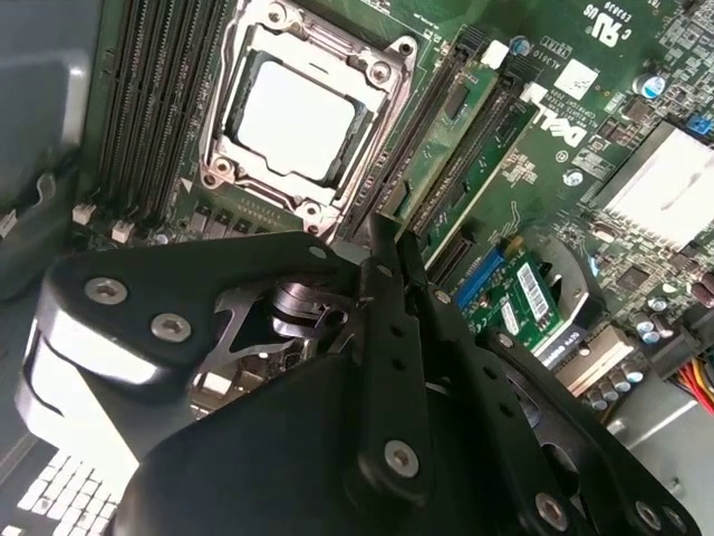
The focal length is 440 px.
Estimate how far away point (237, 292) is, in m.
0.10
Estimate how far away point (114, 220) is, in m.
0.22
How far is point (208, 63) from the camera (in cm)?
18.7
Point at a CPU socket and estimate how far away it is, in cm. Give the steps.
Pixel: (296, 112)
Endpoints: (276, 205), (329, 23)
Apparent size = √((329 − 276)² + (205 − 23)²) = 190 px
Physical size ≈ 8.2 cm
Depth = focal length × physical size ÷ apparent size = 440 × 8.2 ÷ 190 = 19.0 cm
